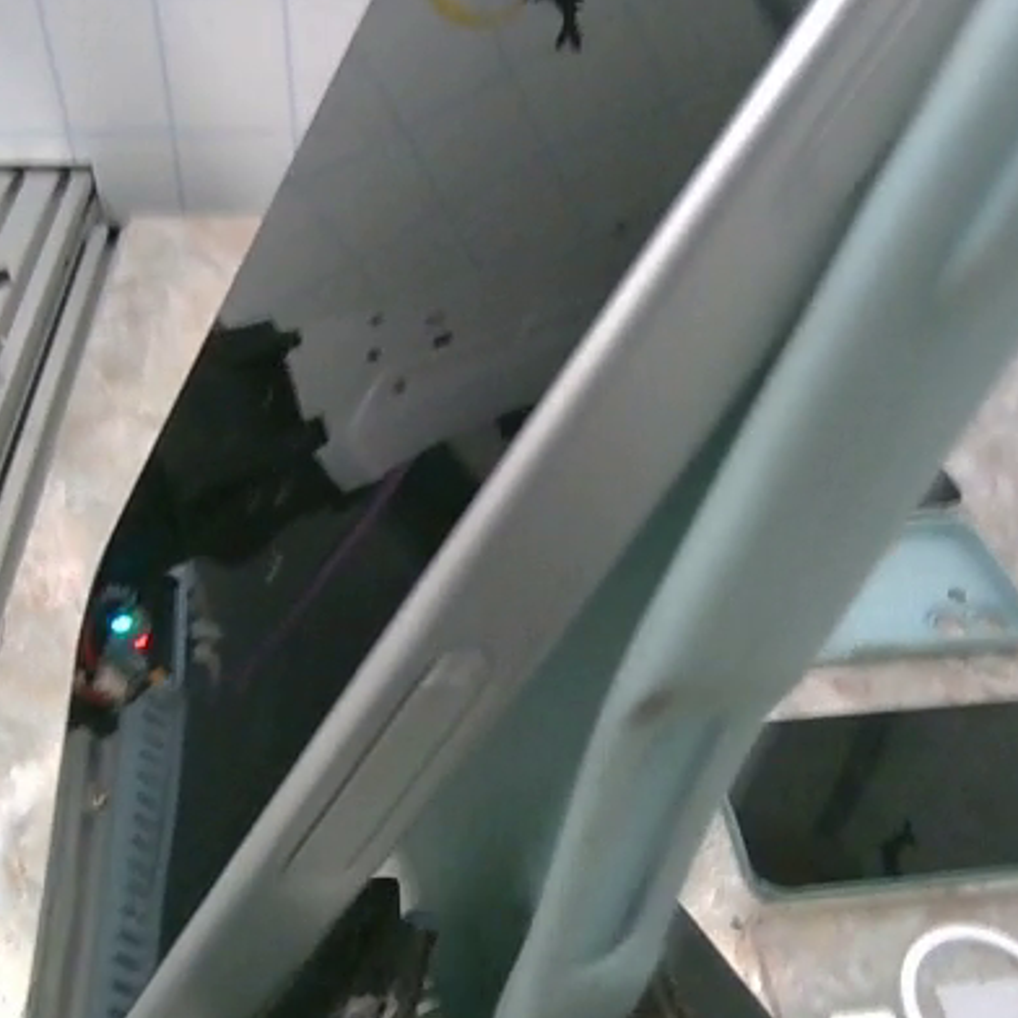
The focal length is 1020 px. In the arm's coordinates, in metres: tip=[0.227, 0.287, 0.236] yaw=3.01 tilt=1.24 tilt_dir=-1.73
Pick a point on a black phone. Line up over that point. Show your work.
Black phone: at (980, 790)
Where the gripper would land: (512, 928)
Gap right in the picture ~ 0.188 m
Gap up in the picture ~ 0.159 m
Picture right, in the arm's axes = (cos(yaw), sin(yaw)) = (cos(3.01), sin(3.01)) = (-0.991, 0.131)
Picture up, in the arm's axes = (-sin(yaw), cos(yaw)) = (-0.131, -0.991)
Move = gap right * picture right + gap up * picture up = 0.188 * (-0.991, 0.131) + 0.159 * (-0.131, -0.991) = (-0.207, -0.133) m
Target = tip + move = (0.227, 0.287) + (-0.207, -0.133) = (0.020, 0.154) m
Length of the move = sqrt((-0.207)**2 + (-0.133)**2) = 0.246 m
Lined up before the move (within 0.02 m)? 0.246 >= 0.02, so no
